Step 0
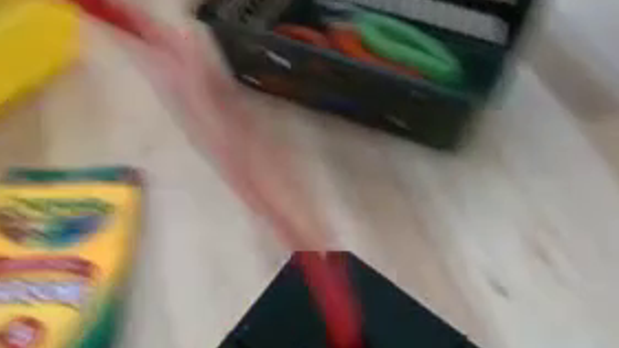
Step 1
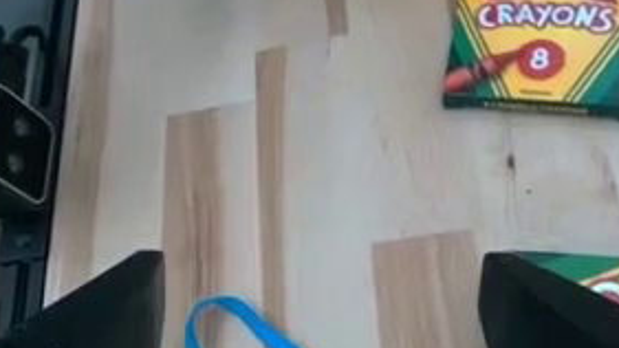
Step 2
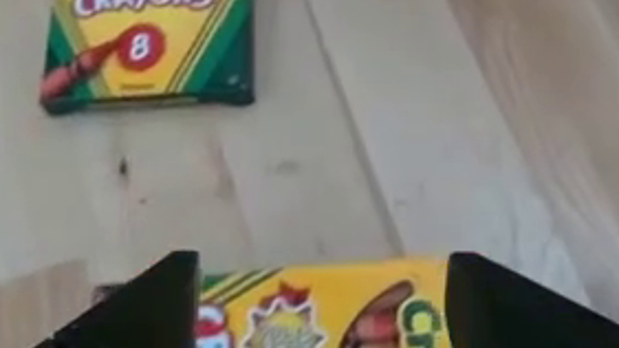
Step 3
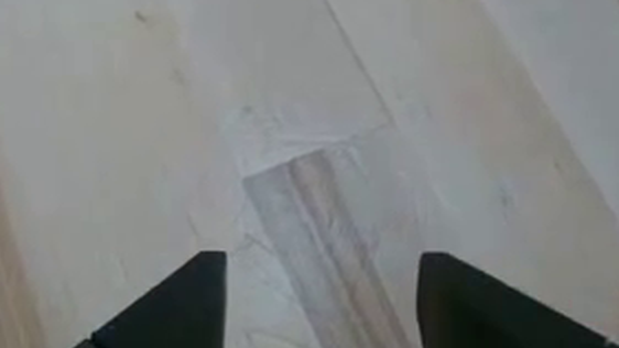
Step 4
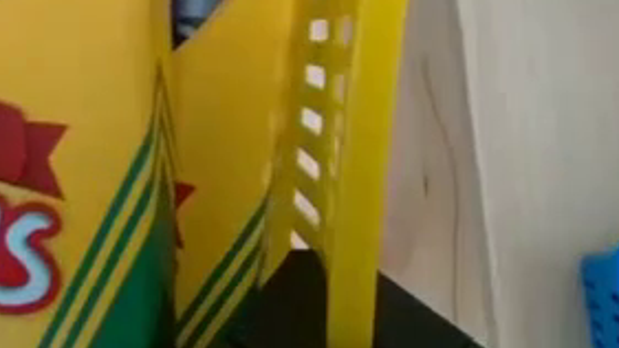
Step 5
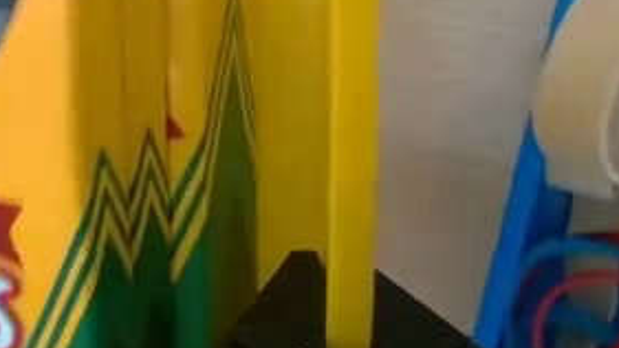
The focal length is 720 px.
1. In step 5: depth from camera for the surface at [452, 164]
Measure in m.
It's about 0.207 m away.
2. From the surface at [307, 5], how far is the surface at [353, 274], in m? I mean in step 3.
0.075 m
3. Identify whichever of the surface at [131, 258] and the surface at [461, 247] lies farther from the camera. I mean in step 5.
The more distant is the surface at [461, 247].
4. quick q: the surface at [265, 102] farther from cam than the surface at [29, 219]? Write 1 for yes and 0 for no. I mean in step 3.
1
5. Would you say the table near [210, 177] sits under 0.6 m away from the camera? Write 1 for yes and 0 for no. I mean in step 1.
1
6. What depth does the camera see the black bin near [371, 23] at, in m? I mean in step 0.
Somewhere near 0.386 m.
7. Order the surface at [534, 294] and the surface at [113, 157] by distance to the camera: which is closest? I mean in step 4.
The surface at [113, 157] is in front.
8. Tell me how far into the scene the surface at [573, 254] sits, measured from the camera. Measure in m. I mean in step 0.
Its depth is about 0.327 m.
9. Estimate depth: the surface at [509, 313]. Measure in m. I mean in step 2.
Maybe 0.086 m.
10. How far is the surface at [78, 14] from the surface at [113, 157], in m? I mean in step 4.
Estimated: 0.022 m.
